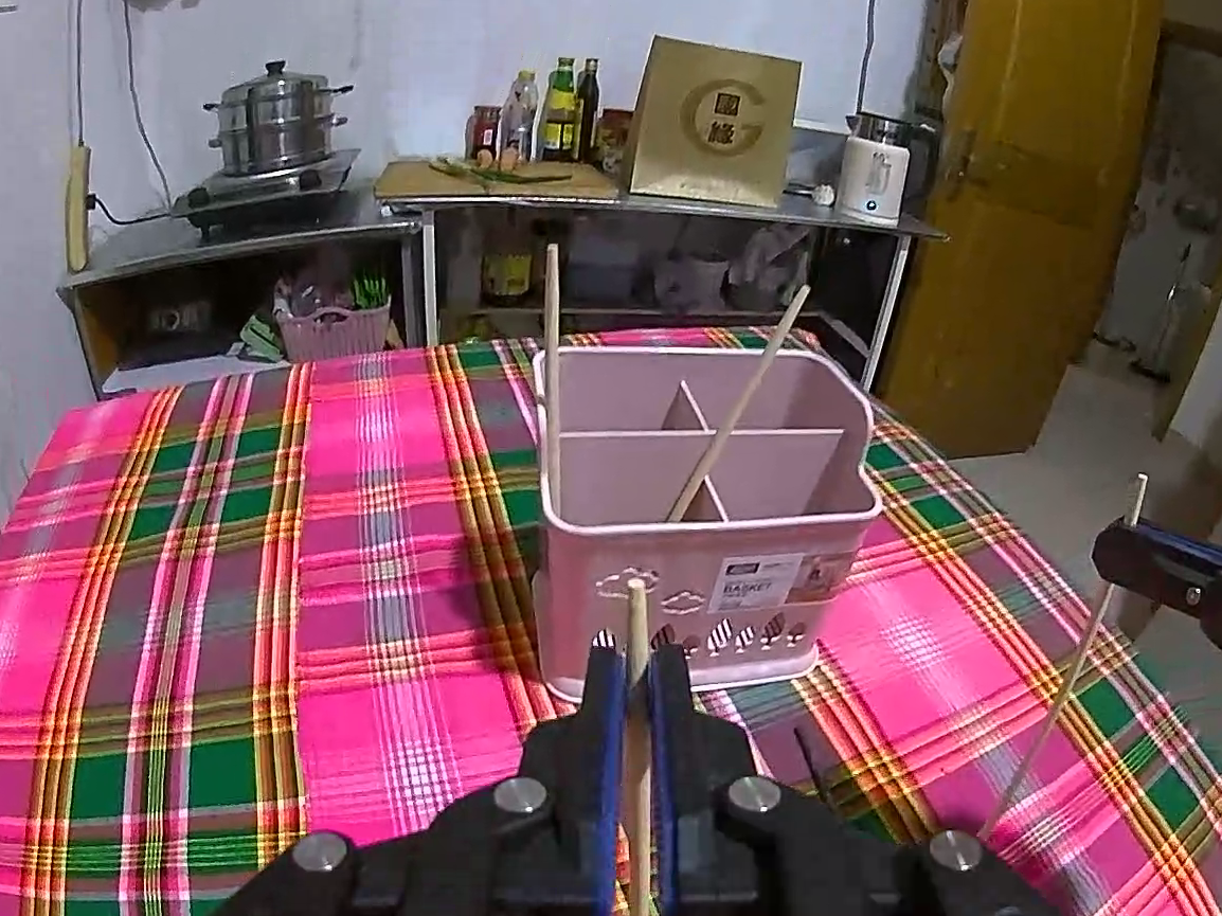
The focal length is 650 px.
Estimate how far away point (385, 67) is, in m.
1.150
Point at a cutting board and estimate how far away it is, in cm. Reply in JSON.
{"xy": [415, 182], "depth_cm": 103.3}
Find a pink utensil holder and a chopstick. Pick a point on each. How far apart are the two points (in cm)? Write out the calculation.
Pink utensil holder: pixel (744, 579), depth ≈ 27.5 cm
Chopstick: pixel (715, 450), depth ≈ 28.1 cm
Difference in the image plane ≈ 5.7 cm
Depth difference = 28.1 - 27.5 = 0.6 cm
Total distance = sqrt(difference in the image plane^2 + depth difference^2) = sqrt(5.7^2 + 0.6^2) = 5.7 cm
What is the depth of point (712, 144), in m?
1.055
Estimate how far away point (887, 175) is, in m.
1.140
